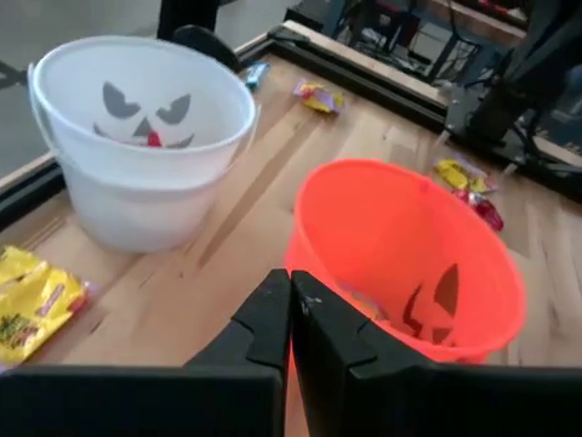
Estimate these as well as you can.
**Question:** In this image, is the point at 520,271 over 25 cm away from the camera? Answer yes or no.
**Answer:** Yes

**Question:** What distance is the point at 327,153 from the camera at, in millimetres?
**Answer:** I'd say 495 mm.

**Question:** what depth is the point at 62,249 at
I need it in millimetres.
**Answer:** I'd estimate 284 mm.

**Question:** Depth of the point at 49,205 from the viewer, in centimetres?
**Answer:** The camera is 30.6 cm from the point at 49,205.

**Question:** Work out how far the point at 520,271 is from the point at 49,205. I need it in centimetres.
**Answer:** It comes to 47.9 cm.

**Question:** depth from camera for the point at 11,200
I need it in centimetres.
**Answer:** It's 27.8 cm away.

